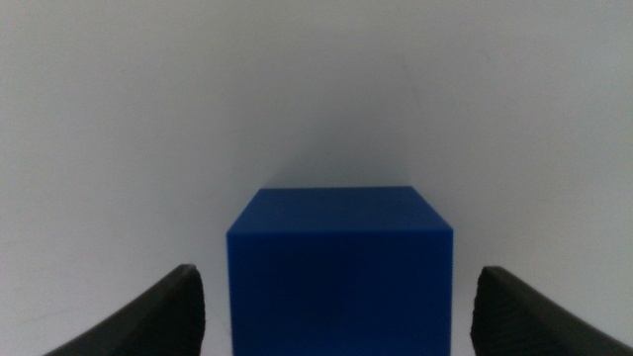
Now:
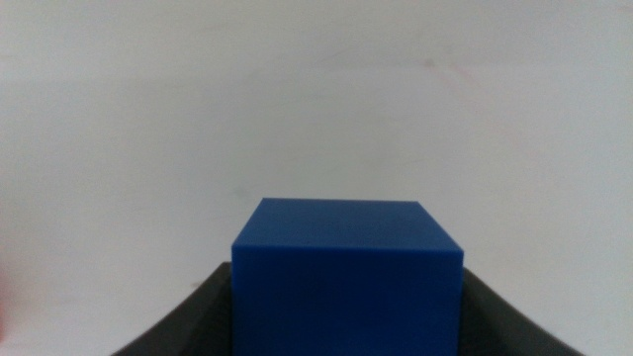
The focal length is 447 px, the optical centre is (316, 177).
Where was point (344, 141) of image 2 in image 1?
out of view
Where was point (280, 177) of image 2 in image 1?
out of view
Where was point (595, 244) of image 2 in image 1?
out of view
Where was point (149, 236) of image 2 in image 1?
out of view
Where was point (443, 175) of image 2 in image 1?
out of view
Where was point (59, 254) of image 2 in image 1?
out of view
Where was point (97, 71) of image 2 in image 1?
out of view
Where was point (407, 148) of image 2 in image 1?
out of view
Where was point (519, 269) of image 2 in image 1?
out of view
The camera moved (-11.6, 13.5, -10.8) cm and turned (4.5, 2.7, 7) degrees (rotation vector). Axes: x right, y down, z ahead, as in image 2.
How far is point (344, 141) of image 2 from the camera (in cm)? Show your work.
Same point in image 1: out of view, so can't triangulate
Depth by eye ≈ 27.4 cm
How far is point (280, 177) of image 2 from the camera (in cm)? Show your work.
Same point in image 1: out of view, so can't triangulate
Depth by eye ≈ 27.5 cm
